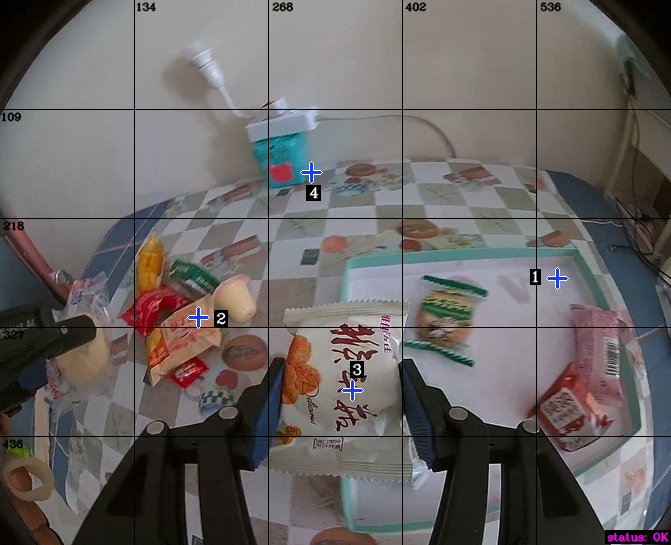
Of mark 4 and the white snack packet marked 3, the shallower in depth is the white snack packet marked 3.
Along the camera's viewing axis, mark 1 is 0.226 m out.
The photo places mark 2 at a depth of 0.232 m.
